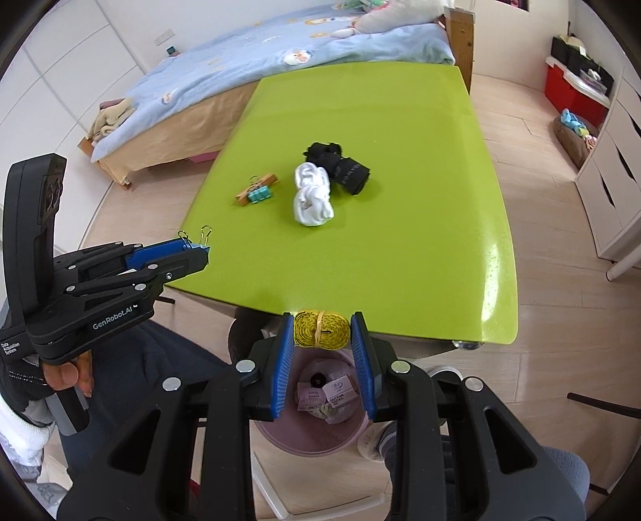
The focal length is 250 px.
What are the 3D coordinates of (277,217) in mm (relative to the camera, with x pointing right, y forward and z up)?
(-51, 289, 51)

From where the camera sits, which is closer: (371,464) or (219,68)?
(371,464)

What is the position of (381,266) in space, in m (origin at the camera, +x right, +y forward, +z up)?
(0.059, 0.233, -0.007)

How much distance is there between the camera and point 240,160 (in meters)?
0.362

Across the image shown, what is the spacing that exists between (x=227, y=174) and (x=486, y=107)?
120.4cm

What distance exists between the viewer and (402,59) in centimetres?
41.2

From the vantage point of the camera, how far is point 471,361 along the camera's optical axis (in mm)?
476

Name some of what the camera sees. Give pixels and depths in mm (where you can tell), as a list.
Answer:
- yellow rolled tape measure [321, 330]: 120 mm
- clip [196, 245]
- pink trash bin [309, 433]: 400 mm

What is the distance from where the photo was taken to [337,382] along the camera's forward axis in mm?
501

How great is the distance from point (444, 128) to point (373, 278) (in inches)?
10.22

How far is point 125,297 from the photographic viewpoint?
9.9cm

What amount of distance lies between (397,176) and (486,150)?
0.530ft

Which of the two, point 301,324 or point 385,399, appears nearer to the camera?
point 385,399

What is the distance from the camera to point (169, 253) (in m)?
0.171

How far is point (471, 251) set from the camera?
217mm

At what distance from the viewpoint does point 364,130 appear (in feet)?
1.067

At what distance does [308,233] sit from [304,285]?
0.060 meters

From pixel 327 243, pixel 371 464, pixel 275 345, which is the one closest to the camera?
pixel 275 345
